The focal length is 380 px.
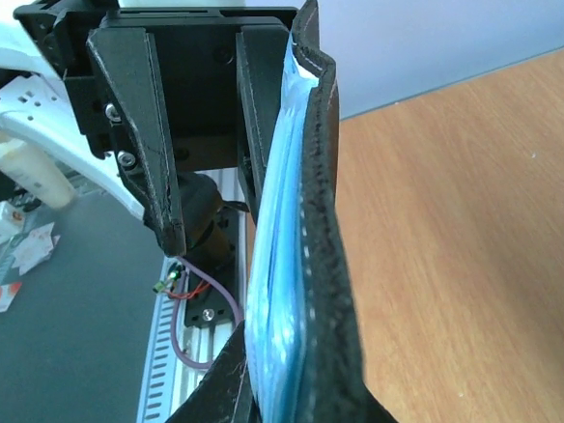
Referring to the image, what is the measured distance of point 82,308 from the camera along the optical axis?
1.821 feet

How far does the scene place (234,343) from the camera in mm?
77

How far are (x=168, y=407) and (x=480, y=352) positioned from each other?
0.325m

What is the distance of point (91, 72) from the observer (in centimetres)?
14.3

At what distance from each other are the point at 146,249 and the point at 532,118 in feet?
1.952

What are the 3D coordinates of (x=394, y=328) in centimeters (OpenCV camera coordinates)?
(11.6, 12.1, 39.4)

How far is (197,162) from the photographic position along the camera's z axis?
0.564 ft

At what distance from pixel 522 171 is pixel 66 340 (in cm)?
64.5

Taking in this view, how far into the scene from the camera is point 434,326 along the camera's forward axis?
1.254 ft

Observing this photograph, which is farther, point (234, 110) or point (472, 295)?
point (472, 295)

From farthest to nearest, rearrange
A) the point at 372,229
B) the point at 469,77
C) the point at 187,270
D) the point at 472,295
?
1. the point at 469,77
2. the point at 187,270
3. the point at 372,229
4. the point at 472,295

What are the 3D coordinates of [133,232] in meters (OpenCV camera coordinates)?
(-0.249, 0.035, 0.634)

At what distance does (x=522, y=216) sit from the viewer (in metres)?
0.429

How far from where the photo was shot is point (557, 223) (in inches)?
16.17

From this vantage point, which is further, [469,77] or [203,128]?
[469,77]

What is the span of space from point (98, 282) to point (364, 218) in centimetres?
41.3

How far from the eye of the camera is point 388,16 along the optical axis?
61.3 centimetres

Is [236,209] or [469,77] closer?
[236,209]

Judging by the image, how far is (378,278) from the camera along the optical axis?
438 millimetres

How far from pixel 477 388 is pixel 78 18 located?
1.281ft

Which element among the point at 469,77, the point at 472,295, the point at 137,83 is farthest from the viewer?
the point at 469,77

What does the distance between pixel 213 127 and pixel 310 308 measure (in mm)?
121

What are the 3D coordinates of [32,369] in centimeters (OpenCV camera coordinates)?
(-33.9, 21.5, 51.0)
